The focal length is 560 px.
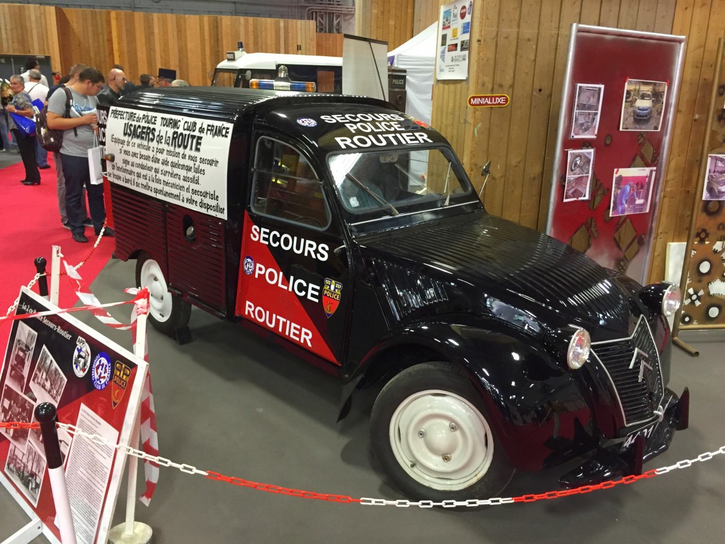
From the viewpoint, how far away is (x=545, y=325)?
246 cm

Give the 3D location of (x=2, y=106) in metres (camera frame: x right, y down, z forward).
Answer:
(-7.47, -3.42, 11.65)

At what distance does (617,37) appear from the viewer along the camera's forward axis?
13.4 ft

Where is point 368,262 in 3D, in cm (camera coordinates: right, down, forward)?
(3, -5, 287)

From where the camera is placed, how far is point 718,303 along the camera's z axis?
4.73 metres

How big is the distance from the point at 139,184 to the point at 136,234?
0.40m

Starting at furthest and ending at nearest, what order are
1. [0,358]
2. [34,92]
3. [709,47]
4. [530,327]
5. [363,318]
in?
[34,92] > [709,47] > [0,358] > [363,318] > [530,327]

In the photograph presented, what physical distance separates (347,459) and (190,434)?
920mm

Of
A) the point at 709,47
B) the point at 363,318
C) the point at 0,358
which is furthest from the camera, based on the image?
the point at 709,47

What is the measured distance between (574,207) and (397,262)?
226 cm

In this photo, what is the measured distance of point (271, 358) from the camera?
410 centimetres

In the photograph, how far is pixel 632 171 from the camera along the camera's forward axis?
450cm

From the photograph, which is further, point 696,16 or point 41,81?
point 41,81

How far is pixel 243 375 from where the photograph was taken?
3.87m

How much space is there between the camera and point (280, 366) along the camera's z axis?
3.98 meters

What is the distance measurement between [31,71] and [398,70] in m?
6.70

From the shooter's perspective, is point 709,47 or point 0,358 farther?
point 709,47

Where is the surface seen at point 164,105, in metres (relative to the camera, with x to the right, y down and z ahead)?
(-1.38, -1.16, 3.92)

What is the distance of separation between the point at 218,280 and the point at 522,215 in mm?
2536

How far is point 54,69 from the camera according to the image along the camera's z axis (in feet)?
47.9

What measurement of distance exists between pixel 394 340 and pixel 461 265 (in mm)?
505

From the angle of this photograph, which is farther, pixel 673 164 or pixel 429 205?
pixel 673 164

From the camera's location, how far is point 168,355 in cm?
410
